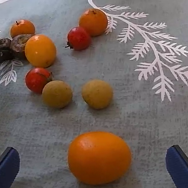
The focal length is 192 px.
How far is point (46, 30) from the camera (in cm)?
29.1
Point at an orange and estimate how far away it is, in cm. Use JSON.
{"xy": [99, 158], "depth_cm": 11.0}
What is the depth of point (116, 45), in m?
0.226
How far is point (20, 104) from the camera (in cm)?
19.0
